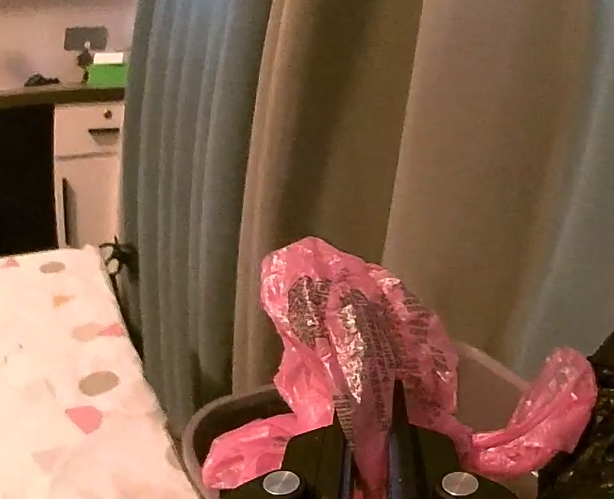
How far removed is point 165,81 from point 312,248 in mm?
728

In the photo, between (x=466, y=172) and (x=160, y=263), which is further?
(x=160, y=263)

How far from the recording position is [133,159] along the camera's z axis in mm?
1052

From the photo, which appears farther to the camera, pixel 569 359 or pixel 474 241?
pixel 474 241

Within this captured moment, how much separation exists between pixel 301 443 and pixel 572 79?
0.897 feet

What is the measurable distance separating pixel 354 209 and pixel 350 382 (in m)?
0.29

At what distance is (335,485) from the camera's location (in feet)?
0.26

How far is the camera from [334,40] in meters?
0.33

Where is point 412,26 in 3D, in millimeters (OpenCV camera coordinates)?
(77, -177, 324)

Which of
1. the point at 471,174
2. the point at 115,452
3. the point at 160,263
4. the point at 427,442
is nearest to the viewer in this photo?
the point at 427,442

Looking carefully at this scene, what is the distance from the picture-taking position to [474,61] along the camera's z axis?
0.27 m

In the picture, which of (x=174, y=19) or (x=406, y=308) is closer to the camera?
(x=406, y=308)

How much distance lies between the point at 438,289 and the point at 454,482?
0.27m

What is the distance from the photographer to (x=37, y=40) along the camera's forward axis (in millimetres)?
1396

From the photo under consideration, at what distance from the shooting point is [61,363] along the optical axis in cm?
31.6

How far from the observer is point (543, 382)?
136mm

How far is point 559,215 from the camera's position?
0.878 feet

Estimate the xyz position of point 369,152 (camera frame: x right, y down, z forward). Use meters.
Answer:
(0.050, -0.079, 0.366)

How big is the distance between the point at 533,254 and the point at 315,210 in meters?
0.18

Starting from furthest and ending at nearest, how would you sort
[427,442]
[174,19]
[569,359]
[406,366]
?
[174,19] > [569,359] > [406,366] > [427,442]

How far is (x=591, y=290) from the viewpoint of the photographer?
0.24m

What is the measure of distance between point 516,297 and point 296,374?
249 mm

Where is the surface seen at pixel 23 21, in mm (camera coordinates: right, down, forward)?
(-1104, -873, 1334)
